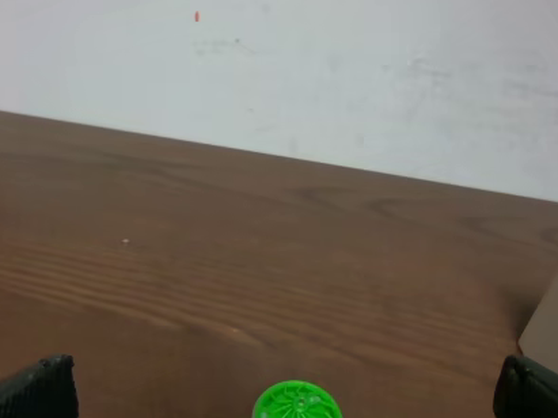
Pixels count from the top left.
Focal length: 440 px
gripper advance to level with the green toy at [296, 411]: 10.4 centimeters
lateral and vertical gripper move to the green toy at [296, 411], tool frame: right by 1.0 centimeters and down by 13.1 centimeters
